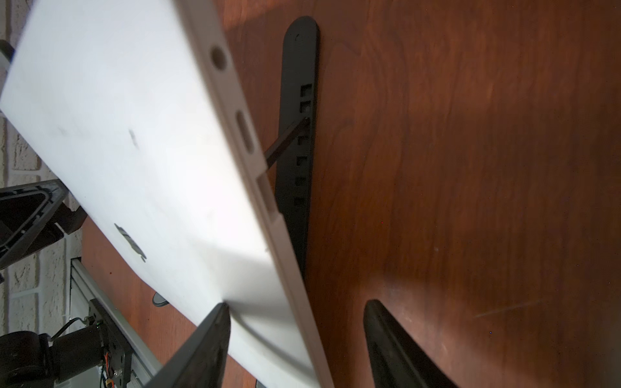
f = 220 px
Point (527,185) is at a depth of 94 millimetres.
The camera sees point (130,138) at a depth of 65 millimetres.
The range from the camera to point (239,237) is 61 millimetres.
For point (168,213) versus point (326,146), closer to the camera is point (168,213).
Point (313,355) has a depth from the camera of 79 millimetres.
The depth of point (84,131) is 90 millimetres.
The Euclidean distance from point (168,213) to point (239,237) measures 39 millimetres.
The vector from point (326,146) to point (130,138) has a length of 110 millimetres.
